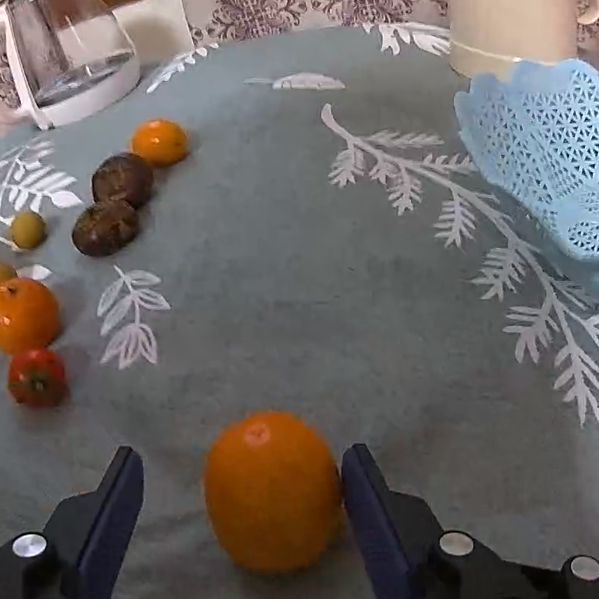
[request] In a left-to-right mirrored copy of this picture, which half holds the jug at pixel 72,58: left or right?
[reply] right
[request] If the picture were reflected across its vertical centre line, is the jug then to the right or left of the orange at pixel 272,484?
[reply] right
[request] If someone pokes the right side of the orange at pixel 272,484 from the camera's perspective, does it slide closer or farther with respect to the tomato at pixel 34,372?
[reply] closer
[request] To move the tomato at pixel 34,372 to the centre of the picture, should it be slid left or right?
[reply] right
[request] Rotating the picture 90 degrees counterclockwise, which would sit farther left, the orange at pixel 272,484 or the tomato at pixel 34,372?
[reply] the tomato
